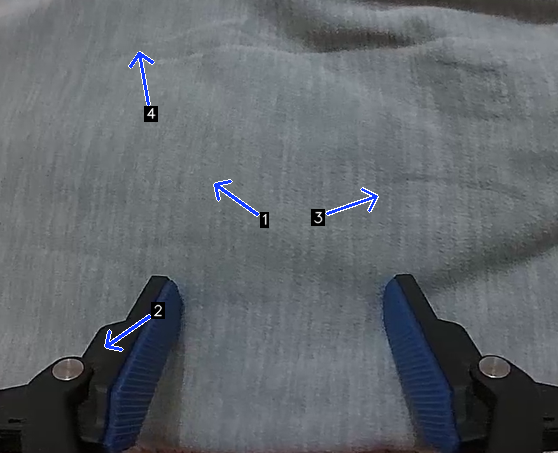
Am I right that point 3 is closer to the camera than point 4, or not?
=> Yep.
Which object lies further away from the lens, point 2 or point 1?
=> point 1
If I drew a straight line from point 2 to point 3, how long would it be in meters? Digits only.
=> 0.078
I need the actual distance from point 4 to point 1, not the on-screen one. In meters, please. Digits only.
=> 0.060
